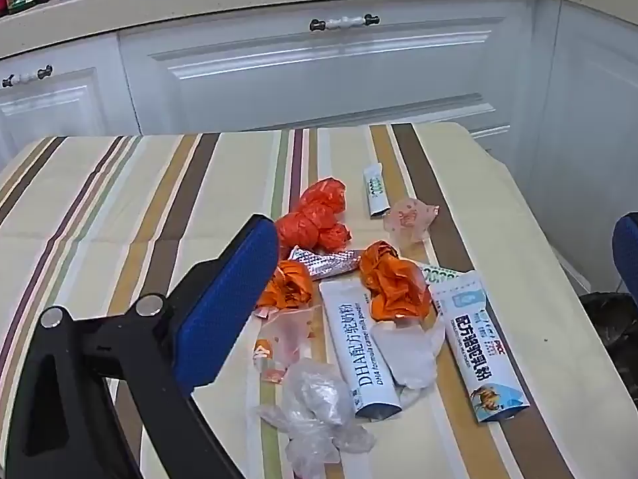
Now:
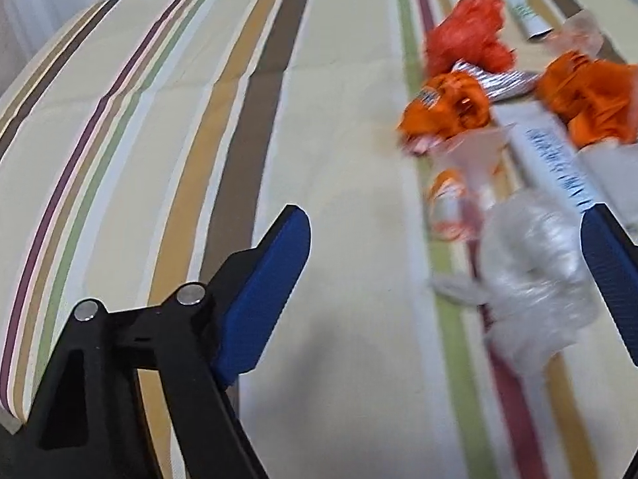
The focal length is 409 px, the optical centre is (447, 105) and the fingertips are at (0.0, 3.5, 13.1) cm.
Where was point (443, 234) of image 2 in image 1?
[270, 378]
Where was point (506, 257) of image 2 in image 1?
[295, 401]
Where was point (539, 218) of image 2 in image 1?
[309, 380]
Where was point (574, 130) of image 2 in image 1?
[372, 308]
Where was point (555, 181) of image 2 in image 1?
[347, 349]
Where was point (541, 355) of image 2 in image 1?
[310, 469]
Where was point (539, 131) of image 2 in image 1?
[351, 305]
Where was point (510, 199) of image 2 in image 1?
[299, 364]
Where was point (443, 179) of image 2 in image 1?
[257, 345]
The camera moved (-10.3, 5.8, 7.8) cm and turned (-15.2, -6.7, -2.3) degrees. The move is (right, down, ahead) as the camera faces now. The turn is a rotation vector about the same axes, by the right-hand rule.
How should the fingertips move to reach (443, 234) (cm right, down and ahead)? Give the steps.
Same point in image 1: (270, 378)
Lens distortion: too large to triangulate
Depth ≈ 20.9 cm
Right of the camera ≈ -0.2 cm
Down from the camera ≈ 6.8 cm
From the fingertips = (right, down, depth) - fingertips = (-0.2, 6.8, 20.9) - (0.0, 3.5, 13.1) = (-0.2, 3.3, 7.8) cm
Is that point where the fingertips would close? no
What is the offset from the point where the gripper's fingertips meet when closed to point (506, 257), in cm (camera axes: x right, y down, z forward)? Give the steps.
Same point in image 1: (295, 401)
Lens distortion: too large to triangulate
Depth ≈ 17.0 cm
Right of the camera ≈ 2.6 cm
Down from the camera ≈ 6.7 cm
From the fingertips = (right, down, depth) - fingertips = (2.6, 6.7, 17.0) - (0.0, 3.5, 13.1) = (2.6, 3.2, 3.9) cm
Is that point where the fingertips would close? no
